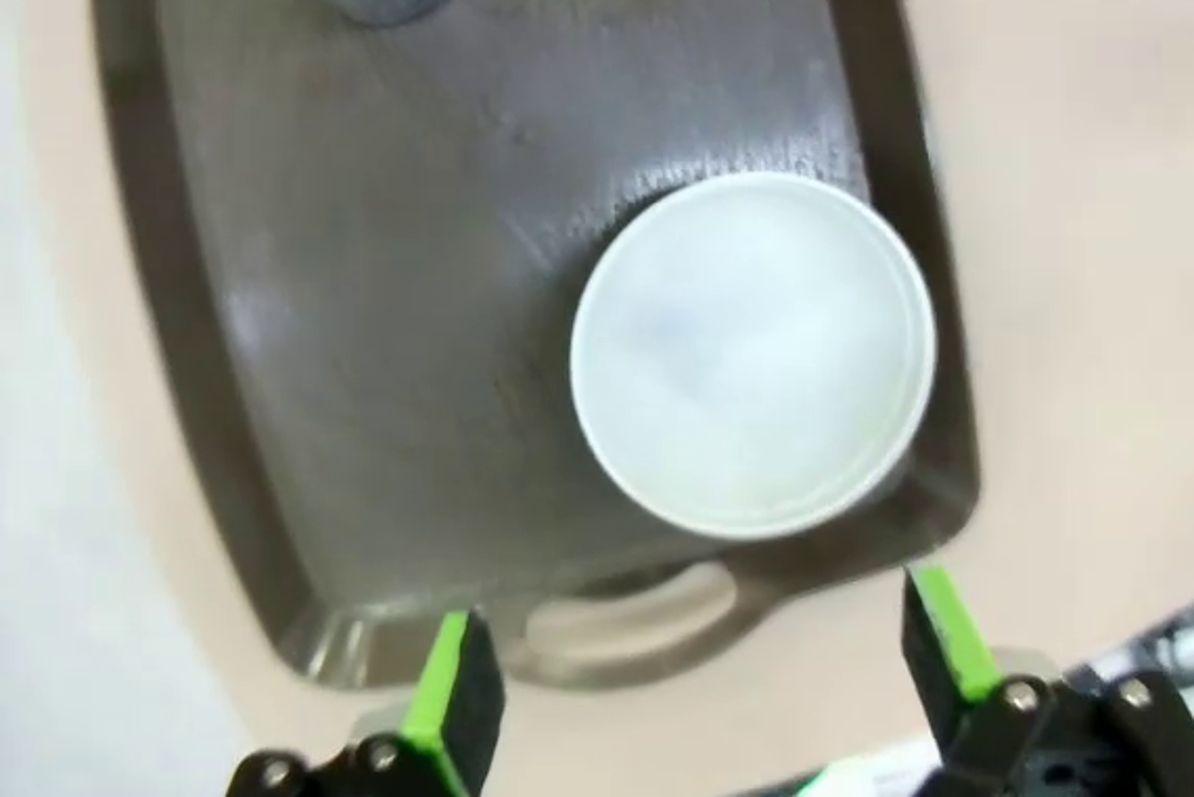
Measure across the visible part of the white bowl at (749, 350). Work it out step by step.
Real span ~ 11.3 cm
Edges: (693, 533), (811, 177)
Span in the image = sqrt((811 - 693)**2 + (533 - 177)**2) = 375 px
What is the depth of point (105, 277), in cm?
24.5
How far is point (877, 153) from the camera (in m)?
0.27
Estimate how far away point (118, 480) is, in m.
0.26
